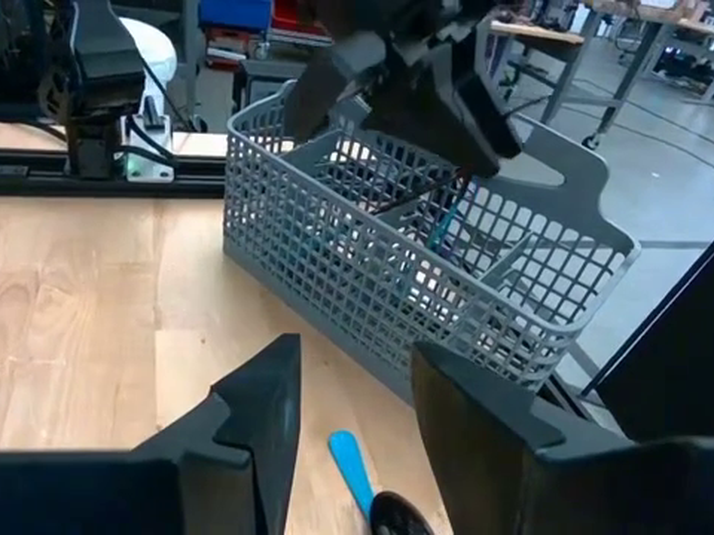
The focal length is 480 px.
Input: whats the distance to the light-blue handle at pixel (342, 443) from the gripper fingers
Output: 24.8 cm
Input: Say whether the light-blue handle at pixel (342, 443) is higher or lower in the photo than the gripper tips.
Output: lower
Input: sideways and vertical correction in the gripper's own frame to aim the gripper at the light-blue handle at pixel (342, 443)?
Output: right: 1.1 cm, down: 17.4 cm
